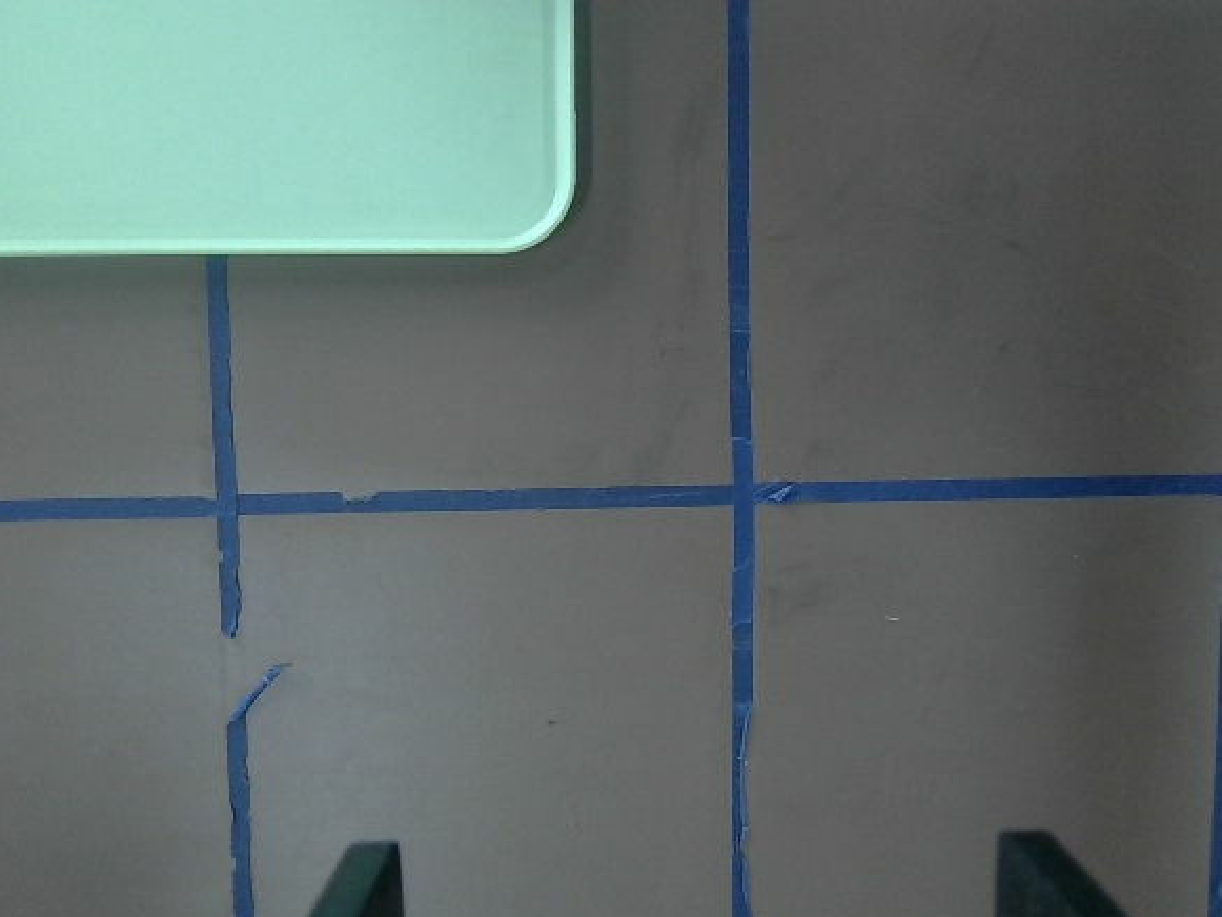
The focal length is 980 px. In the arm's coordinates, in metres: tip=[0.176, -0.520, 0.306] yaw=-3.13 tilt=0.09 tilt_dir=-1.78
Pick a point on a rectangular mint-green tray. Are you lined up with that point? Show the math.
Rectangular mint-green tray: pixel (114, 125)
Spot straight below the gripper: (639, 622)
Error right in the picture ≈ -0.231 m
Error up in the picture ≈ 0.235 m
Picture right, in the arm's axes = (cos(yaw), sin(yaw)) = (cos(-3.13), sin(-3.13)) = (-1.000, -0.012)
Picture up, in the arm's axes = (-sin(yaw), cos(yaw)) = (0.012, -1.000)
Move = error right × picture right + error up × picture up = -0.231 × (-1.000, -0.012) + 0.235 × (0.012, -1.000) = (0.234, -0.232) m
Target = tip + move = (0.176, -0.520) + (0.234, -0.232) = (0.410, -0.752) m
Distance to move = √(0.234² + (-0.232)²) = 0.330 m
Lined up (within 0.02 m)? 0.330 ≥ 0.02, so no
